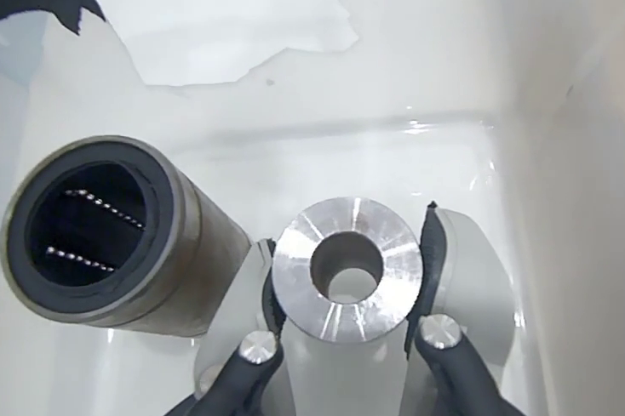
[INFO] the short silver bushing span across: 39 mm.
[INFO] the dark-cored linear bearing at (96,236) ↔ the short silver bushing at (378,236) distance: 92 mm.
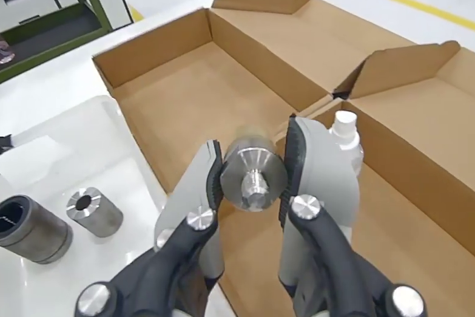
[INFO] the slotted metal cylinder span across: 37 mm.
[INFO] the small white bottle at (346,129) ↔ the slotted metal cylinder at (92,212) distance: 264 mm.
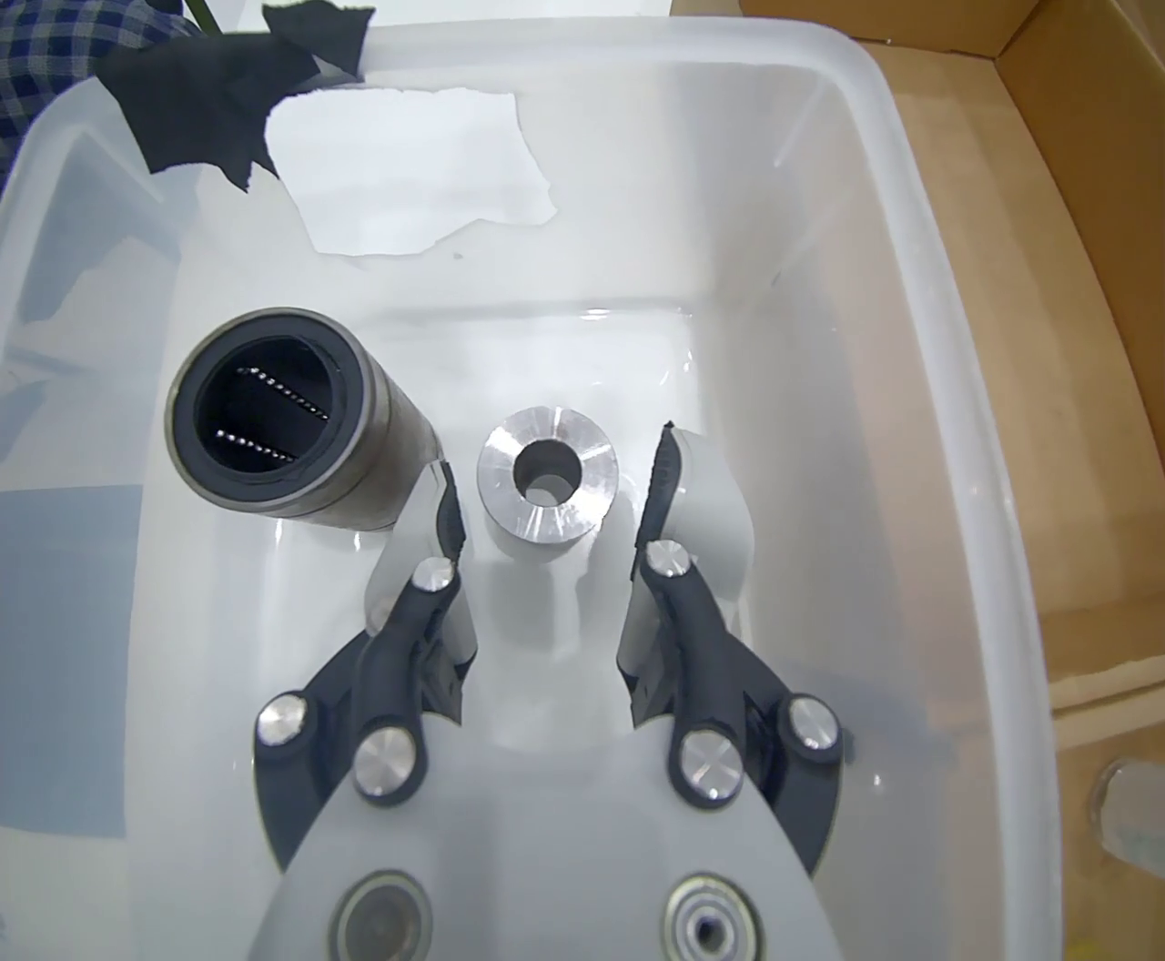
[INFO] the small silver bushing span across: 38 mm.
[INFO] the small silver bushing at (506,464) ↔ the larger linear bearing at (364,435) distance: 36 mm.
